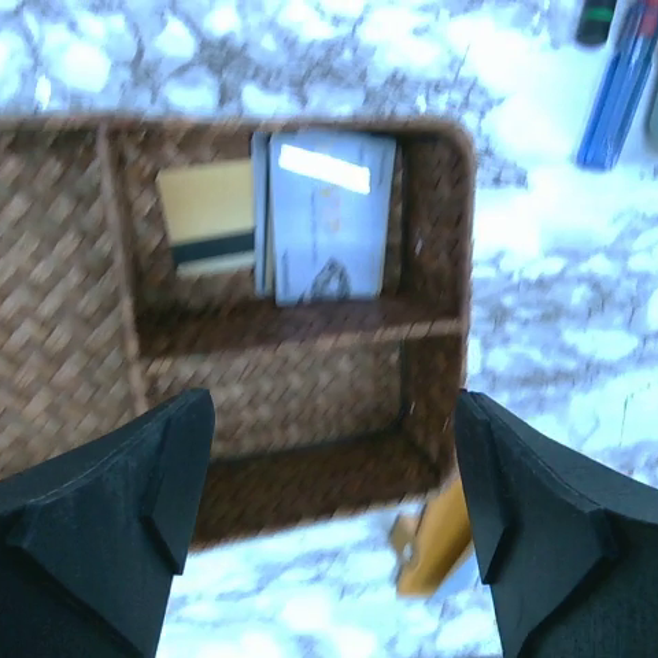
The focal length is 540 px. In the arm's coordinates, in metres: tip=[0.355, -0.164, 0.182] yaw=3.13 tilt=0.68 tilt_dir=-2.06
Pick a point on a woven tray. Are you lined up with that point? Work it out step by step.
Woven tray: at (58, 325)
Going straight down, the gripper lands at: (240, 291)
Offset right in the picture: about -0.093 m
Offset up in the picture: about -0.012 m
Picture right, in the arm's axes = (cos(yaw), sin(yaw)) = (cos(3.13), sin(3.13)) = (-1.000, 0.012)
Picture up, in the arm's axes = (-sin(yaw), cos(yaw)) = (-0.012, -1.000)
Move = offset right * picture right + offset up * picture up = -0.093 * (-1.000, 0.012) + (-0.012) * (-0.012, -1.000) = (0.093, 0.011) m
New position = tip + move = (0.355, -0.164) + (0.093, 0.011) = (0.448, -0.153) m
Distance to move = sqrt(0.093^2 + 0.011^2) = 0.094 m
Lined up (within 0.02 m)? 0.094 >= 0.02, so no
